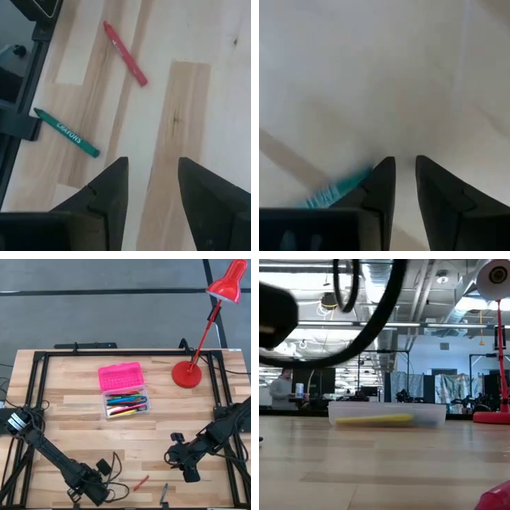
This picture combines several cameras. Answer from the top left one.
Across and up/down, how far is the red crayon near (125, 53) from where the TCP is pointing? I need it in cm. A rough figure will do.
left by 2, then up by 5

The green crayon near (66, 131): left or right of the hand?
left

Forward distance along the tool axis, fingertips to the green crayon near (66, 131)? I need it in cm. A rough figure will do.
11

